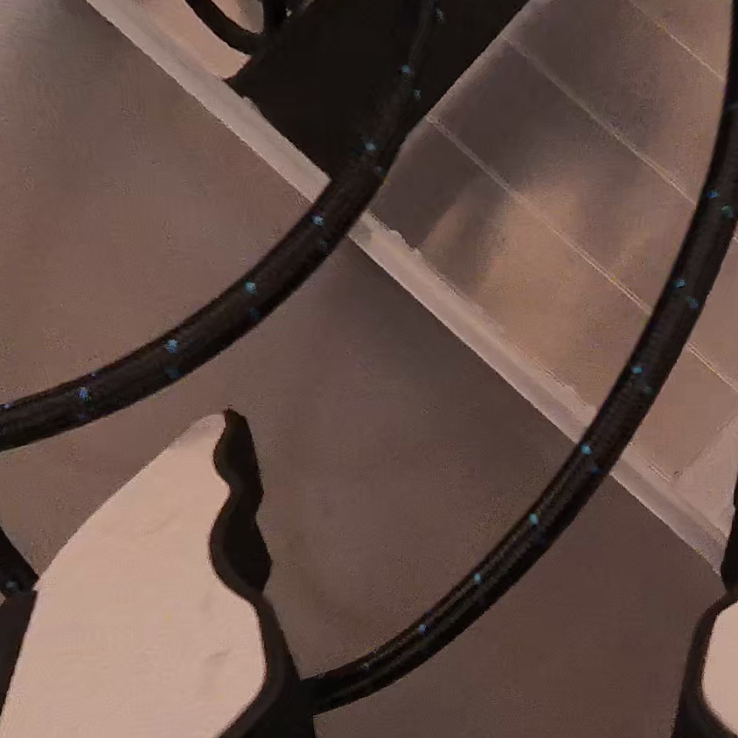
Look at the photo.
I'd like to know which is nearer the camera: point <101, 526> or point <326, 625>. point <101, 526>
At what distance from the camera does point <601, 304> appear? 211 millimeters
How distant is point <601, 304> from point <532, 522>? 118 millimeters
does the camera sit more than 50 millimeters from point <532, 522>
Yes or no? yes
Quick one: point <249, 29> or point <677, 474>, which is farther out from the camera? point <249, 29>
